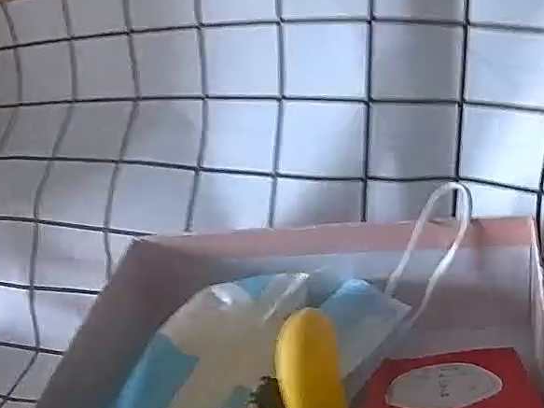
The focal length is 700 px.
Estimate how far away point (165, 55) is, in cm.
33.7
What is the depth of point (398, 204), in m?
0.332
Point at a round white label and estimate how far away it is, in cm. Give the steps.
Location: (446, 386)
Edge pixels: (386, 397), (500, 379)
Apparent size = sqrt((500 - 386)^2 + (397 - 379)^2) = 115 px
Real size: about 4.8 cm
Depth = focal length * real size / apparent size = 700 * 4.8 / 115 = 29.2 cm
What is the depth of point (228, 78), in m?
0.331
